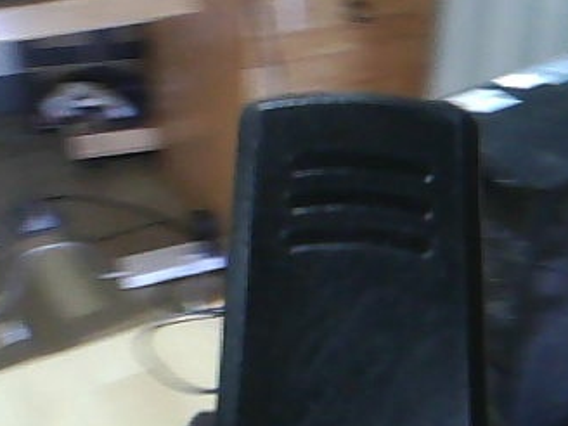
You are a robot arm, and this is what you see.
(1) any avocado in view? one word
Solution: No
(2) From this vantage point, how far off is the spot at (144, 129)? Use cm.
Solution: It's 213 centimeters away.
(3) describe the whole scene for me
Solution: A blurry indoor view with a black slotted panel, possibly a chair back, standing in front. Behind it are brown wooden furniture, dark cables and a white strip-like object on the left. Dark items with some bright white patches are on the right.
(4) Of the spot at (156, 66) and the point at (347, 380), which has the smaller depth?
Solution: The point at (347, 380) is closer to the camera.
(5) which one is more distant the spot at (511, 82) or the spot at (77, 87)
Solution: Farther: the spot at (77, 87)
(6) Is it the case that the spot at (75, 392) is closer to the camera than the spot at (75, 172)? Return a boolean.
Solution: True
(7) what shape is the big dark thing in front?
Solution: tall rectangle with rounded corners
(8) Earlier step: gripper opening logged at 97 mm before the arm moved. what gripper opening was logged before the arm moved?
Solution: 97 mm
